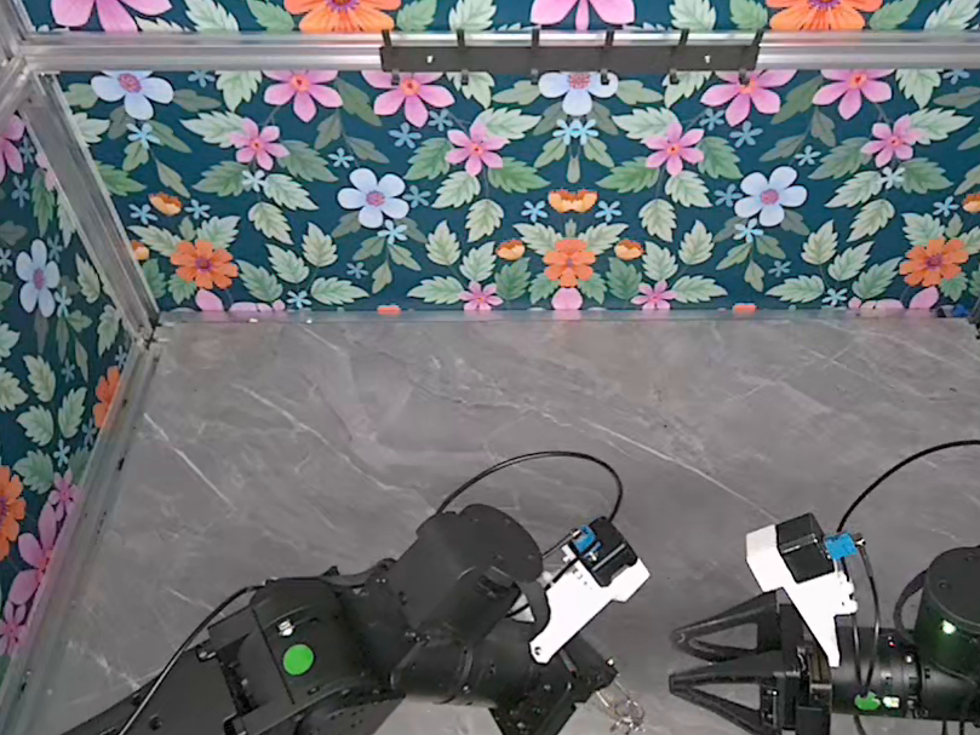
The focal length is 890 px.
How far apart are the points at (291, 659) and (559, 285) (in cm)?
85.1
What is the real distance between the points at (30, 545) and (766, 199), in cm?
97.6
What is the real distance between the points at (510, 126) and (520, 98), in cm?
3.7
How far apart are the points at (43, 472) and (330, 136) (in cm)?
52.2
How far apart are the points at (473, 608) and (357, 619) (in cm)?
6.9
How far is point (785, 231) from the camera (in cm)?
115.9
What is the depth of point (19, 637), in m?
0.986
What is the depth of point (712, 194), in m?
1.122
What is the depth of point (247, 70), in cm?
98.3
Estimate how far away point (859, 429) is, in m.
1.116
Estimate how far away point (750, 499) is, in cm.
105.0
